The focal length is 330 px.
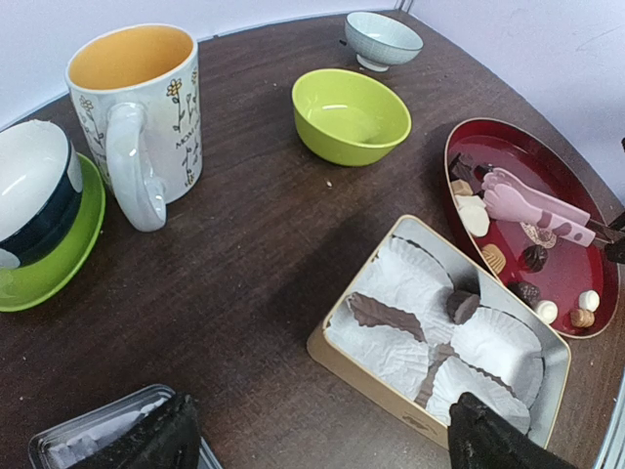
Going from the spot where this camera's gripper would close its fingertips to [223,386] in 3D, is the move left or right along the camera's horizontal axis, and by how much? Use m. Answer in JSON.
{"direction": "left", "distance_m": 0.065}

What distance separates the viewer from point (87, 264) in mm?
207

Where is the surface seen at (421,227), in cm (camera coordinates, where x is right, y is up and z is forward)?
(7.3, 1.3, 23.3)

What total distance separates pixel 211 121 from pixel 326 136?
0.415 ft

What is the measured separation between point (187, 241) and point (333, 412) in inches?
6.41

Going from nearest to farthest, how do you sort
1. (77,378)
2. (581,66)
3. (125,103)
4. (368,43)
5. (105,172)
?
(125,103)
(77,378)
(105,172)
(368,43)
(581,66)

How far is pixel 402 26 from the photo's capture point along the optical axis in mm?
399

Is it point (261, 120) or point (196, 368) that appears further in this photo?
point (261, 120)

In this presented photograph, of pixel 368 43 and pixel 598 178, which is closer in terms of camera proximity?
pixel 368 43

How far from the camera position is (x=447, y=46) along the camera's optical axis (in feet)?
1.784

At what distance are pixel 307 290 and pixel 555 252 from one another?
0.304 metres

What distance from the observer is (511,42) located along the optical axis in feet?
1.701

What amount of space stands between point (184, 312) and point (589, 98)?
0.740m

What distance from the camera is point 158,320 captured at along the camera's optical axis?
0.204 m

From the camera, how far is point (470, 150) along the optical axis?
37.2 cm

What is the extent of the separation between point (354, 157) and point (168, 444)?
0.249 metres

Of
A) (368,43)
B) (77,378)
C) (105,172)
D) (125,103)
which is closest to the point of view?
(125,103)

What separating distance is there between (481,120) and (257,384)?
397 mm

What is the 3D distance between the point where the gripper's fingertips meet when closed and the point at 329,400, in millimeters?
124

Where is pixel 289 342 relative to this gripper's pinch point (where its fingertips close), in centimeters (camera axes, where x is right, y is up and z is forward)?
(-2.3, -1.4, 12.6)

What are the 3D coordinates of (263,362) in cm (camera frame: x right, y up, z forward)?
(-3.9, -7.9, 20.8)

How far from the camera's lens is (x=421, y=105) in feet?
1.307

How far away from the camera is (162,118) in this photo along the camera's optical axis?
16.7cm

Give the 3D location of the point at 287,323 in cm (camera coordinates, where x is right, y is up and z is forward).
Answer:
(-2.3, -5.5, 22.5)

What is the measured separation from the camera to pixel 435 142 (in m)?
0.364

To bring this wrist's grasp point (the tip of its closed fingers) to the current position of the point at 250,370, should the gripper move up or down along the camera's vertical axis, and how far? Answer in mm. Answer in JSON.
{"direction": "down", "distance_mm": 31}

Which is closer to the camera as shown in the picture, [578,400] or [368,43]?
[578,400]
